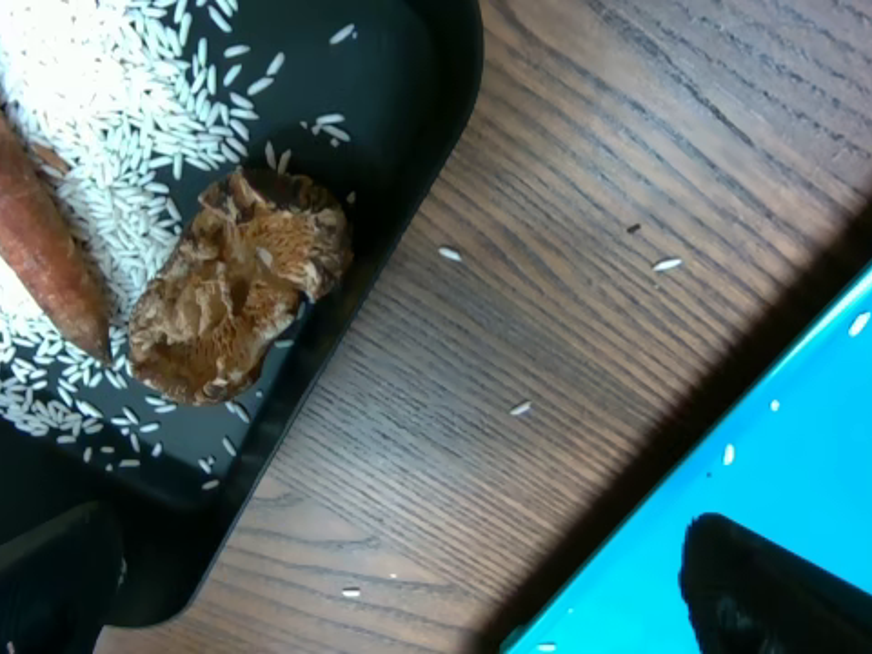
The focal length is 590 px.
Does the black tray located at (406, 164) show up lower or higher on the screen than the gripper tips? higher
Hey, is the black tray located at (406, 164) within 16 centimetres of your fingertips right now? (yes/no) yes
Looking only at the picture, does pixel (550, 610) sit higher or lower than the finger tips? lower
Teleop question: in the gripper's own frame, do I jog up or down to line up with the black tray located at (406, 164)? up
